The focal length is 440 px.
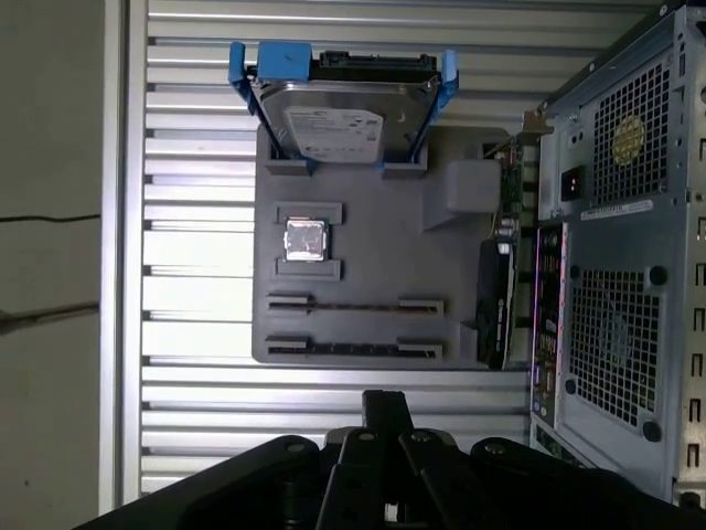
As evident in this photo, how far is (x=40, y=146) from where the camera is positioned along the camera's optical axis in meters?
1.150

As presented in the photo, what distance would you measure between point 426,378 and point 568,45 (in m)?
0.315

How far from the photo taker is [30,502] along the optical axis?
1.153 m

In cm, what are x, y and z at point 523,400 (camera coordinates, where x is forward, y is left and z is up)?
(38.1, -14.9, -11.4)

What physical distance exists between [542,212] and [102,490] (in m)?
0.448

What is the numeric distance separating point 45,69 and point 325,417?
4.241 ft

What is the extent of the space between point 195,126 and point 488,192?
0.265 meters

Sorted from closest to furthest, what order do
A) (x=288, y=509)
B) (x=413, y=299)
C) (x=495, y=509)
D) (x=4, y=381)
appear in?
(x=495, y=509) → (x=288, y=509) → (x=413, y=299) → (x=4, y=381)

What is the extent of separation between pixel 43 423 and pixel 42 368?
0.482 feet

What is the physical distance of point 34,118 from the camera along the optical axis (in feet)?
3.772

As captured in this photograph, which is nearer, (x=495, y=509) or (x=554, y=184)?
(x=495, y=509)

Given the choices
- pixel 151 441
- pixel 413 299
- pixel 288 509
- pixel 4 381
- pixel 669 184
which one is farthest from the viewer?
pixel 4 381

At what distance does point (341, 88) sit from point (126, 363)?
11.80 inches

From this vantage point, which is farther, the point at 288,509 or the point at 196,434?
the point at 196,434

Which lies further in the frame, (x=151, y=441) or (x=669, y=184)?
(x=151, y=441)

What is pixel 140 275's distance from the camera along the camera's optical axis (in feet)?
1.229

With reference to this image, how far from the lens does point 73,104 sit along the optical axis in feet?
3.775

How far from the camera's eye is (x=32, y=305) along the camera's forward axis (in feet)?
3.753

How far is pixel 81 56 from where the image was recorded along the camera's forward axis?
115.1 centimetres

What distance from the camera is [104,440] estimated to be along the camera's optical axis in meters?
0.375

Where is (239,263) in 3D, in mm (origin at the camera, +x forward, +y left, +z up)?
(376, 98, 6)

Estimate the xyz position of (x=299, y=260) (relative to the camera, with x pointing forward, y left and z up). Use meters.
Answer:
(0.358, 0.045, 0.008)

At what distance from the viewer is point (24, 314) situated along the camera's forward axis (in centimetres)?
52.2
